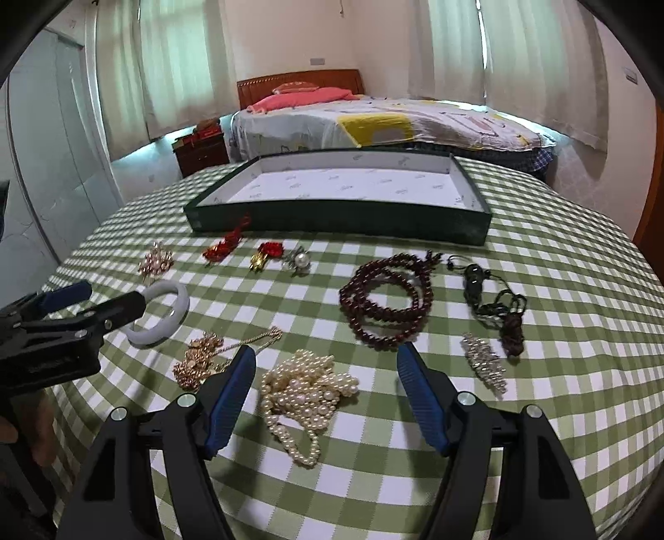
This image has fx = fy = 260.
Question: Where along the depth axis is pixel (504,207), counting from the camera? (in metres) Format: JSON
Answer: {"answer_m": 0.263}

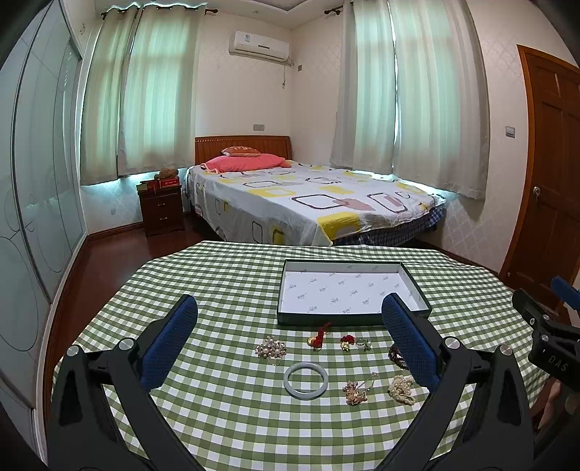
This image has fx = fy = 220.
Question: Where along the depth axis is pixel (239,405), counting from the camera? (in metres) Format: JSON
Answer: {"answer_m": 0.250}

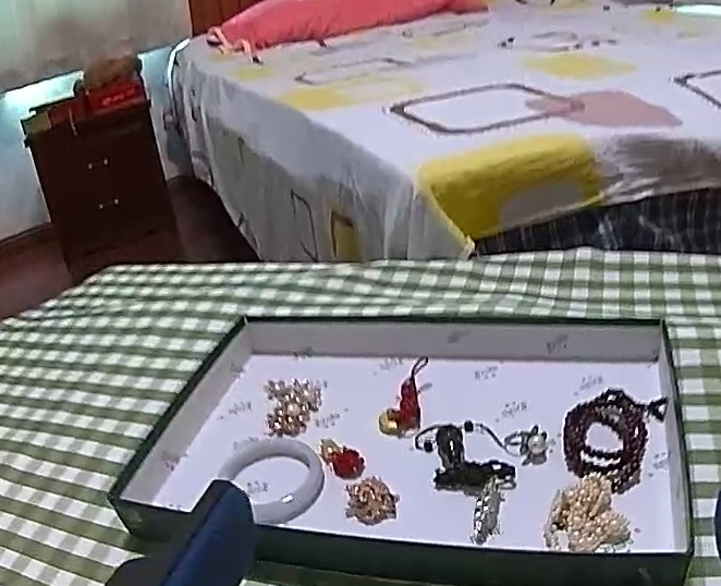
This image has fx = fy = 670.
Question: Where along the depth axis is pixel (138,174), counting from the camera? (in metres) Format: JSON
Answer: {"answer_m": 2.275}

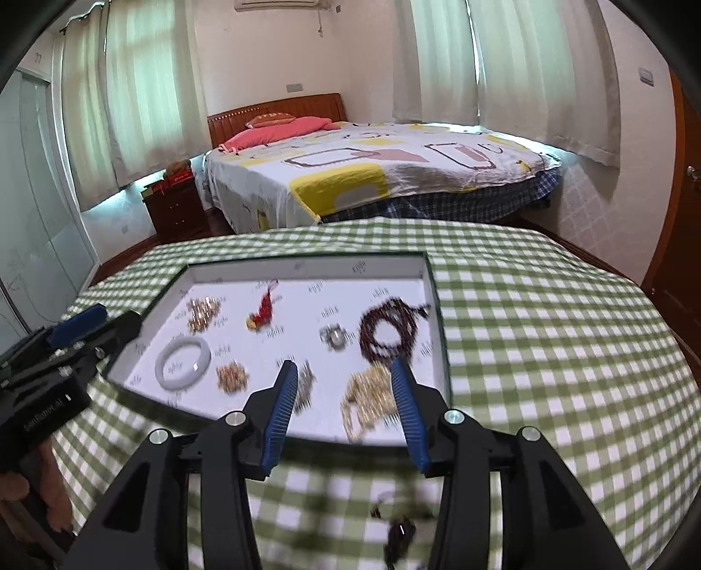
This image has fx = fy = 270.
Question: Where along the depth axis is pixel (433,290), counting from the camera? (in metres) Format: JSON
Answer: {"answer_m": 0.246}

